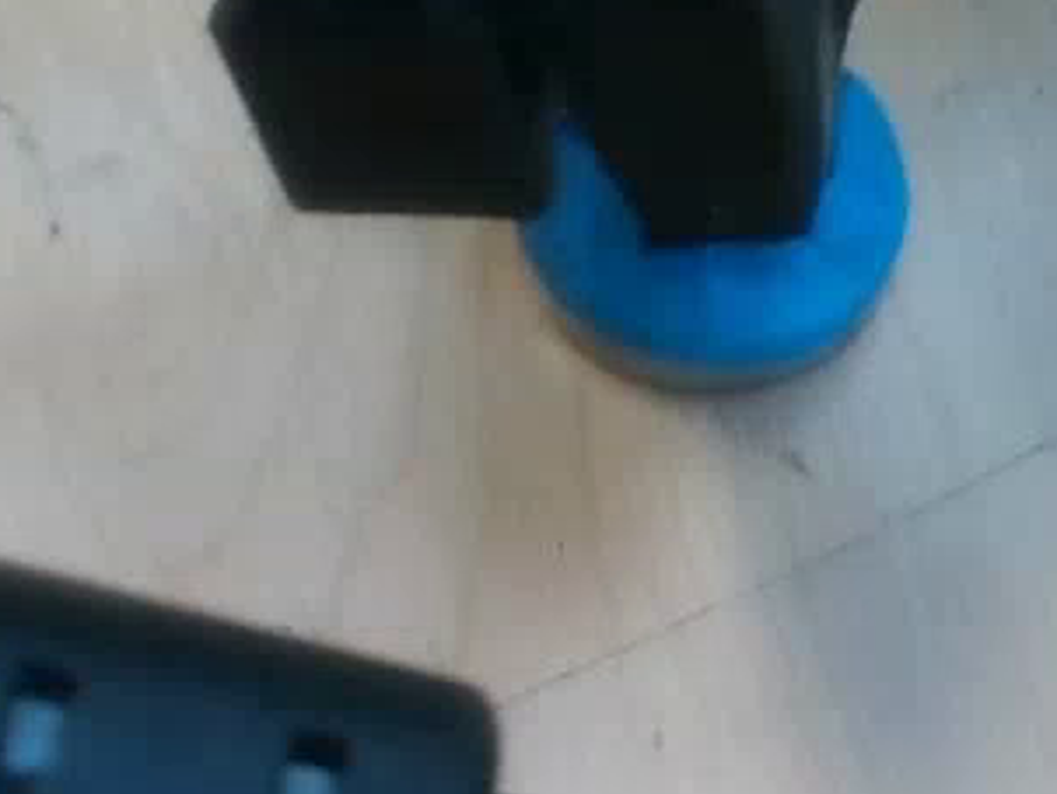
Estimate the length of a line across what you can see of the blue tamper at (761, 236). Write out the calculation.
True span ≈ 4.7 cm
Endpoints: (540, 280), (908, 207)
Span in pixels = √((908 - 540)² + (280 - 207)²) = 375 px
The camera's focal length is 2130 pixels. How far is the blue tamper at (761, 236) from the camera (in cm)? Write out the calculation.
Distance = focal length × true span / span in pixels = 2130 × 4.7 / 375 = 26.7 cm
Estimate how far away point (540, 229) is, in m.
0.264
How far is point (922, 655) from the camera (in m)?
0.255
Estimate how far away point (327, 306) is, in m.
0.275
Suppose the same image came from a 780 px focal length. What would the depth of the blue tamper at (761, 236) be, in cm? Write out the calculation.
Distance = focal length × true span / span in pixels = 780 × 4.7 / 375 = 9.8 cm
